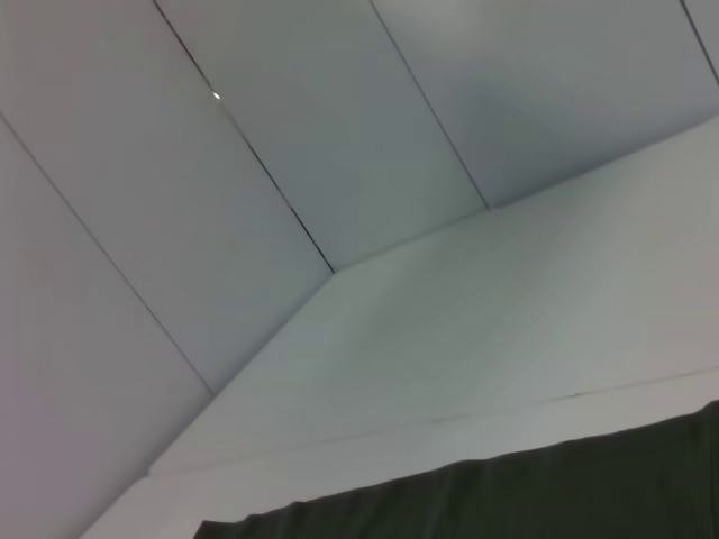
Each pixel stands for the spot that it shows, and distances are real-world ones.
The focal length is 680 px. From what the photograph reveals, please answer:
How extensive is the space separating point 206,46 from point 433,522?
1.039 metres

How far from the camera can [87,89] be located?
1.156 m

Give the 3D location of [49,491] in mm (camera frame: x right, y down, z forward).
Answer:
(-436, 302, 948)

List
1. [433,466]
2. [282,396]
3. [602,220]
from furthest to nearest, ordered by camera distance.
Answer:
1. [282,396]
2. [602,220]
3. [433,466]

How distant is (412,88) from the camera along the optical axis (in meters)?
1.114

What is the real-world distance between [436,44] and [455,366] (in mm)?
558

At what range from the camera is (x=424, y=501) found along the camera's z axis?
21.48 inches

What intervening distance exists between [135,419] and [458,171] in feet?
2.155

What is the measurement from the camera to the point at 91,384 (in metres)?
1.031

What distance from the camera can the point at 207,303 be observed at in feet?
3.957

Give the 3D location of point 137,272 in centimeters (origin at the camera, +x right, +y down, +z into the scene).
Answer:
(-37.9, -0.1, 113.4)

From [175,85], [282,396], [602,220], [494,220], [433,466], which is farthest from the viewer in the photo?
[175,85]

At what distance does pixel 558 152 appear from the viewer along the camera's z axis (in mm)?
1049

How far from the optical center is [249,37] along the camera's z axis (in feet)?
4.007

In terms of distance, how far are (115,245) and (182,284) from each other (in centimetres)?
12.9

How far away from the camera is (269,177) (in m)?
1.363

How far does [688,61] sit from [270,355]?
2.558ft

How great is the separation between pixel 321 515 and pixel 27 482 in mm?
531

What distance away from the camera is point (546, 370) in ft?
2.030

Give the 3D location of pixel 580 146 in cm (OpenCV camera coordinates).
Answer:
(32.1, -19.0, 102.8)

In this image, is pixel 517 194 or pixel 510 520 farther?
pixel 517 194

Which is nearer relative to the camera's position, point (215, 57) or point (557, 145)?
point (557, 145)

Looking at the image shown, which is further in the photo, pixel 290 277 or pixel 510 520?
pixel 290 277
